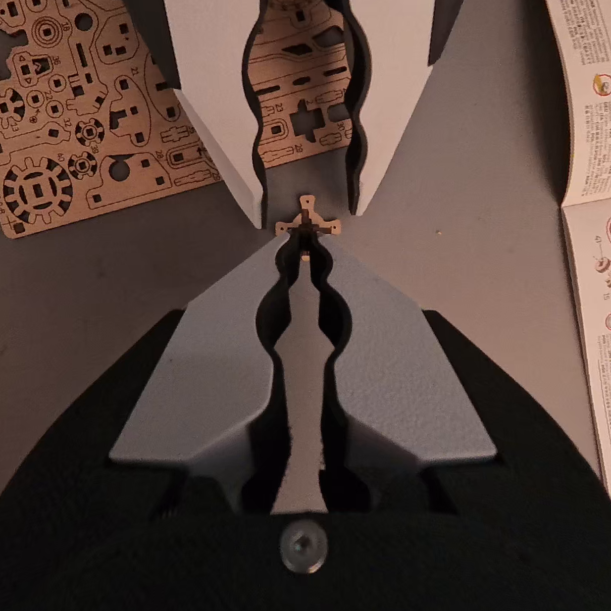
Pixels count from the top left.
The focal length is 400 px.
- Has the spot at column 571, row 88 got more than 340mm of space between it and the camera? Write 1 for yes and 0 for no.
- 0
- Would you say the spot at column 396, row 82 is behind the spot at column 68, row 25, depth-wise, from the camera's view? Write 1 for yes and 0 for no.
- 0
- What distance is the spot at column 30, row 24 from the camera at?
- approximately 164mm
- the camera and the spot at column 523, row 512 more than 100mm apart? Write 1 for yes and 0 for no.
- 0
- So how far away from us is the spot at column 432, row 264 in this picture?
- approximately 182mm
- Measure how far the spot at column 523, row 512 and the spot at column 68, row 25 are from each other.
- approximately 228mm
